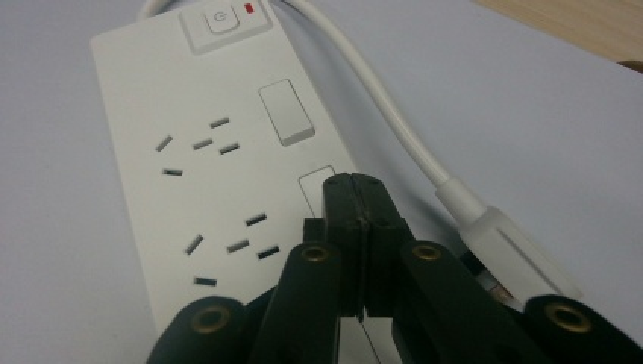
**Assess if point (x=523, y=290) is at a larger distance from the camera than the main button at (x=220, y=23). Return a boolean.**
false

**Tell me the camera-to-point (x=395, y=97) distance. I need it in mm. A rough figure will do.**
164 mm

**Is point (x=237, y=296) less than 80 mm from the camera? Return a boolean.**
false

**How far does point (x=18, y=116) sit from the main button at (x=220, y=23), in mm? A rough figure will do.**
118 mm

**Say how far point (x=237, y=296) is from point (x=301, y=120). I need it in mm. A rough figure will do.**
68 mm

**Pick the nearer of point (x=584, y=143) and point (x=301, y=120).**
point (x=301, y=120)

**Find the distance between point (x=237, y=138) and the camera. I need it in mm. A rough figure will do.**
131 mm

